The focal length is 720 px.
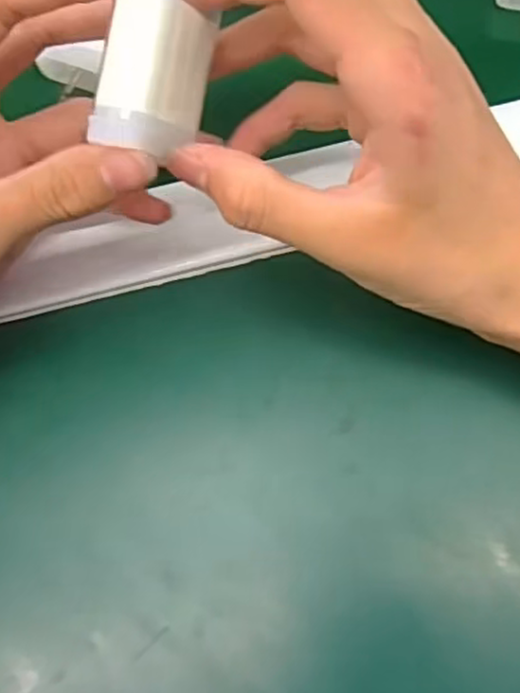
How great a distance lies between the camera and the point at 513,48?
31.5 centimetres

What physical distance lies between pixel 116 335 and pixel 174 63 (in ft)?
0.35

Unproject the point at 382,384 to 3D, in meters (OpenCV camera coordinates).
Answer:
(0.042, 0.013, 0.251)

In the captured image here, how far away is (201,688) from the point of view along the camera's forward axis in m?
0.23

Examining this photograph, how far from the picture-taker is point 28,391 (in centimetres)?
26.3

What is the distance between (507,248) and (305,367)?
86 millimetres

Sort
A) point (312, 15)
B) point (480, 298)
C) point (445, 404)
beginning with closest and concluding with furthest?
point (312, 15)
point (480, 298)
point (445, 404)

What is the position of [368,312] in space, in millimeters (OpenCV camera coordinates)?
(39, -12, 256)

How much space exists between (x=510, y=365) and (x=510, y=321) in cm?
3.2

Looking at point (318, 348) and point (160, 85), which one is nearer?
point (160, 85)

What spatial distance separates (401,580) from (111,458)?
10.4cm

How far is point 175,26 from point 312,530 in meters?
0.17

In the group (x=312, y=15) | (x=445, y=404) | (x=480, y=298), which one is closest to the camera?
(x=312, y=15)

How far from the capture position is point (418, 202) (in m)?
0.20

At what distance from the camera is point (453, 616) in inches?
9.12

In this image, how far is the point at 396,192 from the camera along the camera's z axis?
195 mm

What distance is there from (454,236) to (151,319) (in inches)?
4.80

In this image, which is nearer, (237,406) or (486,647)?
(486,647)

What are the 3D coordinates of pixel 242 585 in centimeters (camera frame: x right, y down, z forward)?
(-0.5, 7.5, 24.2)

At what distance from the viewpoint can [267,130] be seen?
0.24 m

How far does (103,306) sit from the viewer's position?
0.27 meters

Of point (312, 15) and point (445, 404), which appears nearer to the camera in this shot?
point (312, 15)

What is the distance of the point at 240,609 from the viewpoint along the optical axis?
24.0cm
